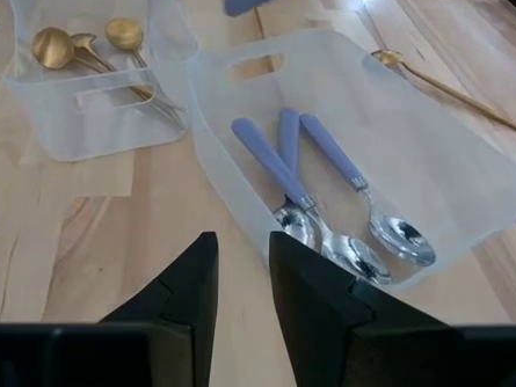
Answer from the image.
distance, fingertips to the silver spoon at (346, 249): 0.168 m
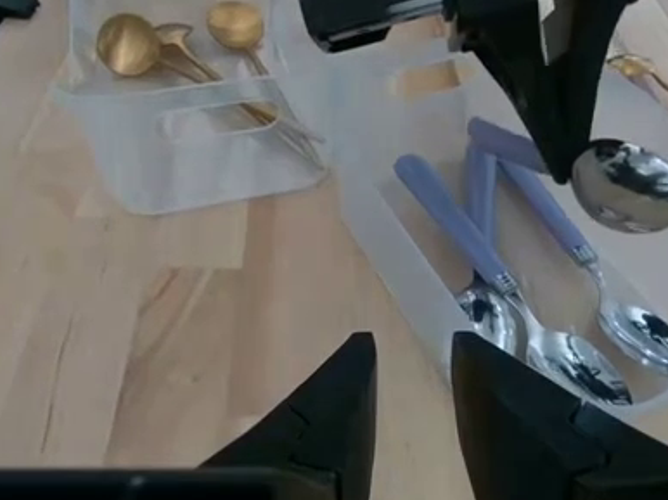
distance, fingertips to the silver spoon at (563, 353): 0.166 m
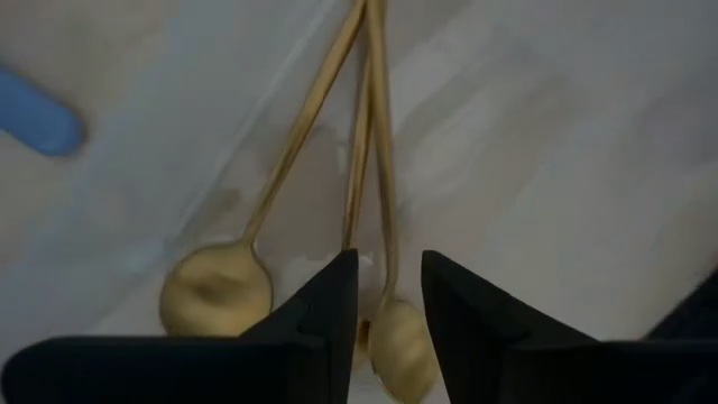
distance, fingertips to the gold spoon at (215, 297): 0.058 m
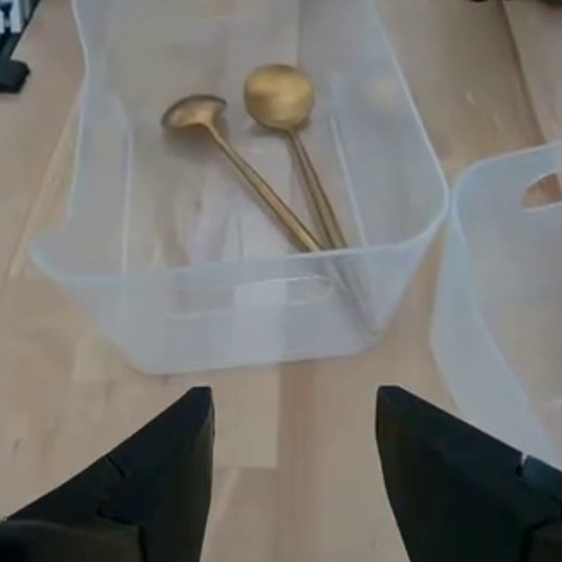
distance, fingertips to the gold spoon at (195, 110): 0.251 m
